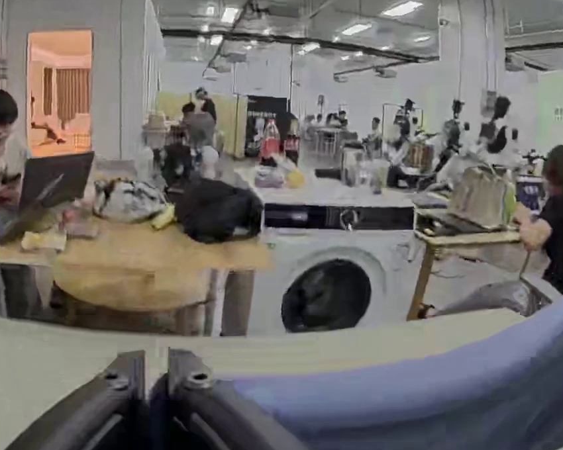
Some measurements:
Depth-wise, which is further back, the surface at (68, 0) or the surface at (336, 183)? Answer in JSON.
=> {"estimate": "surface at (68, 0)"}
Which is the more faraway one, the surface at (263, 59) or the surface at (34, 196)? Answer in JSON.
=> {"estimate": "surface at (263, 59)"}
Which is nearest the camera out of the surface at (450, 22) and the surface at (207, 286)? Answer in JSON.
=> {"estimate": "surface at (207, 286)"}
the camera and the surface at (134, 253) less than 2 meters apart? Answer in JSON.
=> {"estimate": true}
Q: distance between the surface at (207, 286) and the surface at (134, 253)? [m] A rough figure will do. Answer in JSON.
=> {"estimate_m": 0.4}
